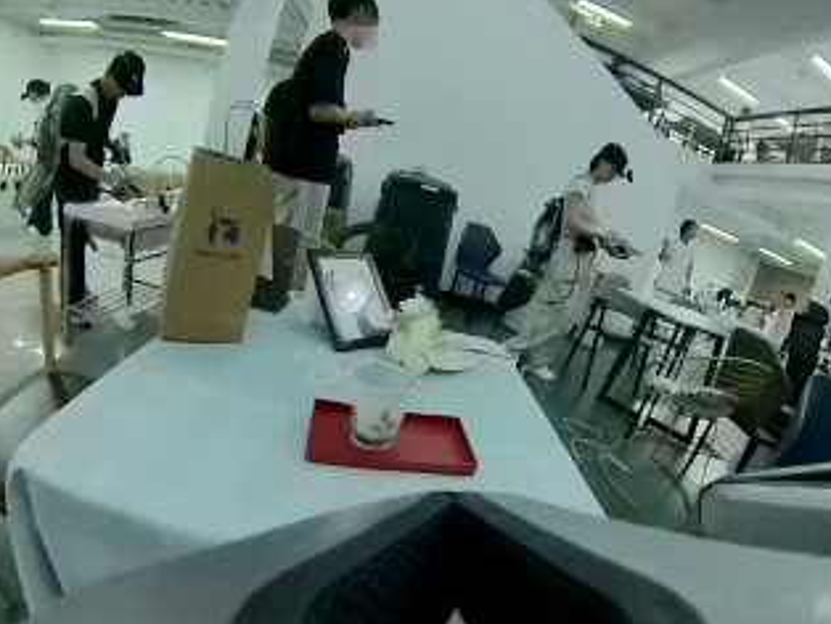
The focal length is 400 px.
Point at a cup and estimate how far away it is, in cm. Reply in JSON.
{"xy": [377, 405], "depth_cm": 41.0}
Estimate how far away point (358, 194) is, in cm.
321.9
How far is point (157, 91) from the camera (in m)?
3.691
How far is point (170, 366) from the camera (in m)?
0.465
